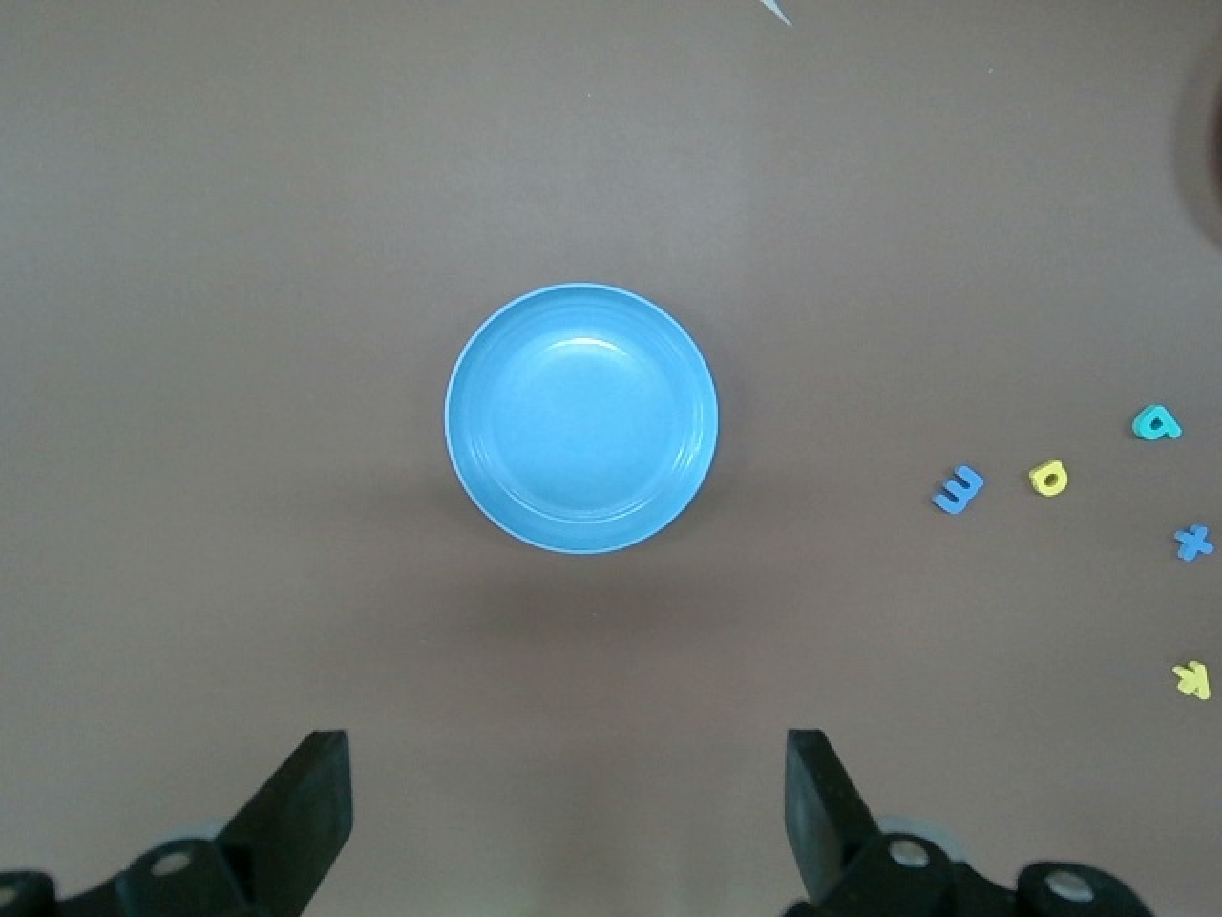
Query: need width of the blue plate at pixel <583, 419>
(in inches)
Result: 7.8 in
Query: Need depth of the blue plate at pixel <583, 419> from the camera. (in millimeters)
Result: 554 mm
